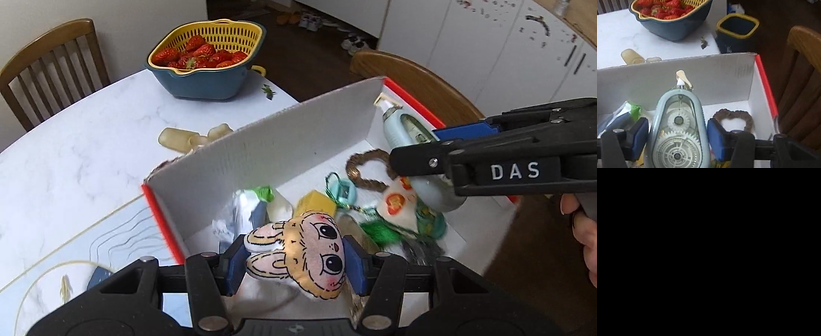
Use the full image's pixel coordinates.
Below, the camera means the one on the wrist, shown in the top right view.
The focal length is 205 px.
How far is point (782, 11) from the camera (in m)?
1.773
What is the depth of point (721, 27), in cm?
124.6
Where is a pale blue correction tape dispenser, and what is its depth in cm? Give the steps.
Pixel: (678, 135)
Edge pixels: (652, 124), (705, 124)
Size in pixels = 705 - 652 = 53 px
Actual size ≈ 3.5 cm
Distance = focal length · actual size / size in pixels = 205 · 3.5 / 53 = 13.5 cm
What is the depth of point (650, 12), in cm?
45.6
